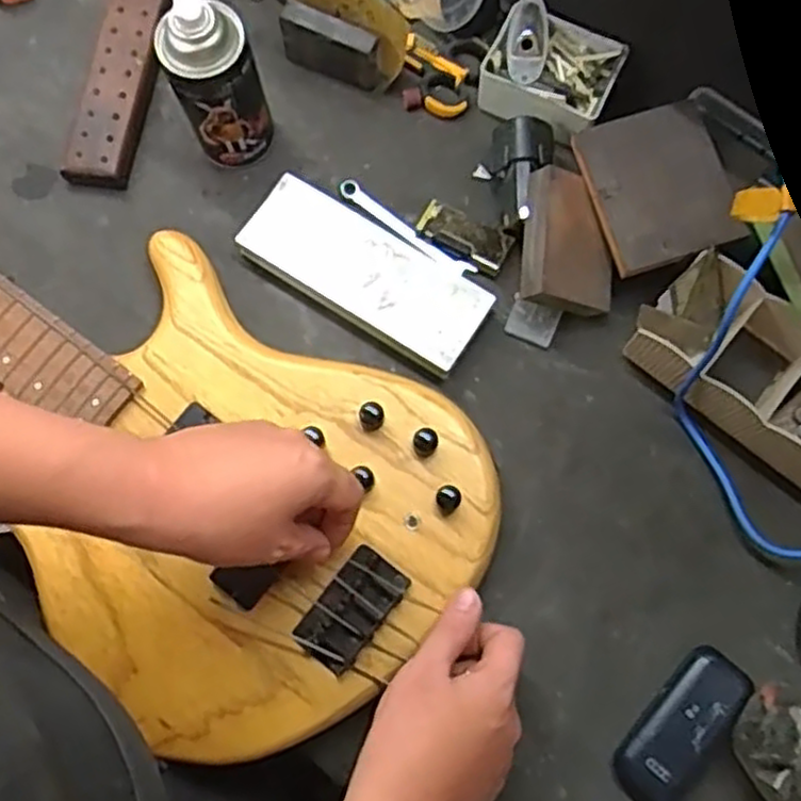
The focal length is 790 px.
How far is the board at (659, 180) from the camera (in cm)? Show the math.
Endpoints: (628, 115), (682, 259)
Actual size ≈ 11.5 cm
Apparent size = √((682 − 628)² + (259 − 115)²) = 154 px
Distance = focal length × actual size / apparent size = 790 × 11.5 / 154 = 59.0 cm
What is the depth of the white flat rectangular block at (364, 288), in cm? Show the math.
Endpoints: (257, 208), (472, 339)
Actual size ≈ 20.0 cm
Apparent size = √((472 − 257)² + (339 − 208)²) = 252 px
Distance = focal length × actual size / apparent size = 790 × 20.0 / 252 = 62.7 cm
